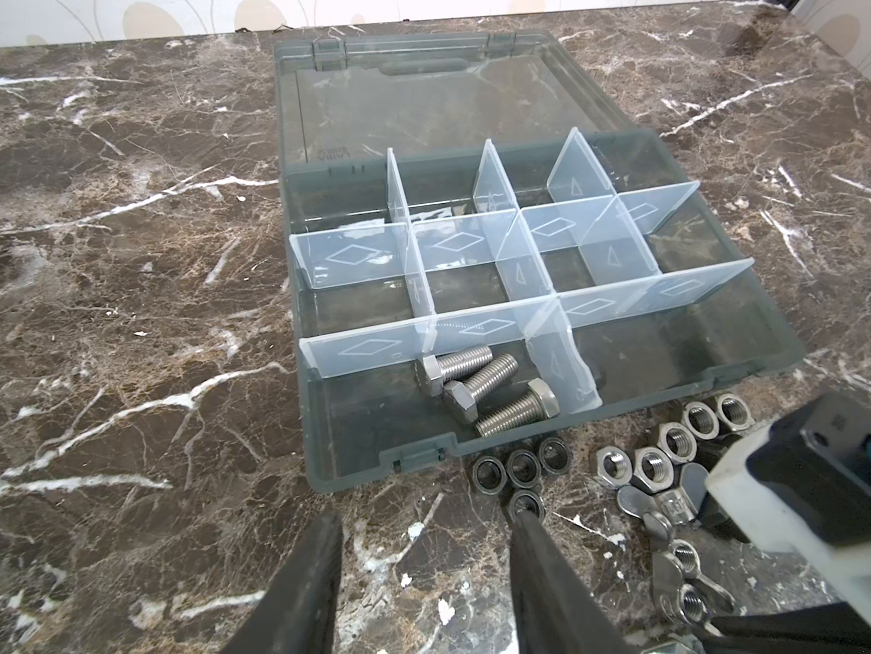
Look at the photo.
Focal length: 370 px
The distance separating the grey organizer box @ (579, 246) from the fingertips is 264 millimeters.
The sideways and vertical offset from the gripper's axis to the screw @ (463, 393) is 25 millimeters right and 44 millimeters down.
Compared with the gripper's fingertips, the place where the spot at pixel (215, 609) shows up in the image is lower.
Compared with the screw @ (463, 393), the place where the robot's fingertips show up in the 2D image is lower.
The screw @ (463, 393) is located 127 millimeters from the end effector's fingertips.
